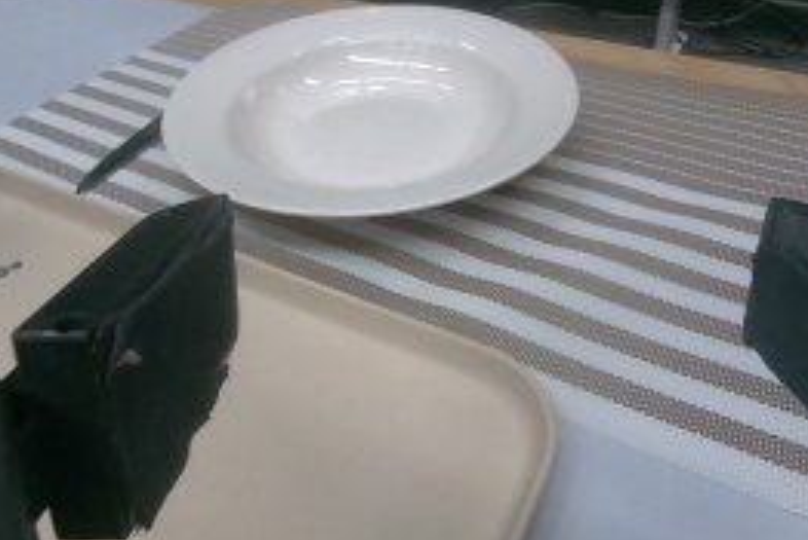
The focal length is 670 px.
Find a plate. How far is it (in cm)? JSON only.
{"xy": [368, 112], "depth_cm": 38.7}
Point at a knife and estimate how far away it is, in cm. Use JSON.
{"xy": [146, 137], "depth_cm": 38.4}
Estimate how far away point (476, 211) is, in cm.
32.3
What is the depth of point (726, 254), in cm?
29.2
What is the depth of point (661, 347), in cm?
25.5
